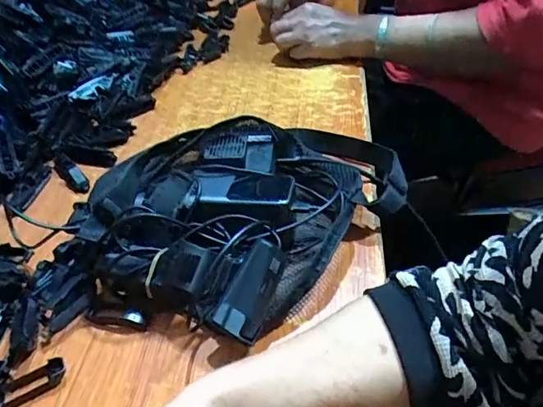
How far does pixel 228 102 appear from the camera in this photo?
64.2 centimetres

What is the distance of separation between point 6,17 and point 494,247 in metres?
0.686

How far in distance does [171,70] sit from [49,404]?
515 millimetres

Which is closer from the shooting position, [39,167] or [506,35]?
[39,167]

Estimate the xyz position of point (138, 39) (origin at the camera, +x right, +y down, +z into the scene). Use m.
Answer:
(-0.212, -0.260, 0.740)

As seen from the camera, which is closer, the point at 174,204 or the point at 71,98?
the point at 174,204

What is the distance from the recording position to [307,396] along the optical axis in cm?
27.5

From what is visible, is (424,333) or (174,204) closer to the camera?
(424,333)

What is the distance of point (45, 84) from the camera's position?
0.628 meters

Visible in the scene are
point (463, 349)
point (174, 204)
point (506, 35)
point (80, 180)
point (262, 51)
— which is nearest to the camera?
point (463, 349)

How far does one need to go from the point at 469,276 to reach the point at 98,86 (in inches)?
20.85

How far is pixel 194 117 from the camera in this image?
2.017 feet

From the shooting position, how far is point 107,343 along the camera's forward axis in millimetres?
375

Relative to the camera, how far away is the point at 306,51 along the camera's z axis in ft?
2.259

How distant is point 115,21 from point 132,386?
659 millimetres

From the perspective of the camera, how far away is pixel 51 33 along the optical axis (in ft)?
2.233

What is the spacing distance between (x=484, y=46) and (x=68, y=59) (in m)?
0.571

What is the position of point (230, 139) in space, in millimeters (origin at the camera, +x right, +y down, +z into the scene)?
(-41, -64, 471)

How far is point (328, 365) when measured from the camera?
0.285 meters

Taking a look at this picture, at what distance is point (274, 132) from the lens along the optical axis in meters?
0.494

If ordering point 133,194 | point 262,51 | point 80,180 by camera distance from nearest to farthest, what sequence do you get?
point 133,194 → point 80,180 → point 262,51

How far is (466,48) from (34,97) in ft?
1.905

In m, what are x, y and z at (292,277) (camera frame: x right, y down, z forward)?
(0.018, 0.065, 0.410)
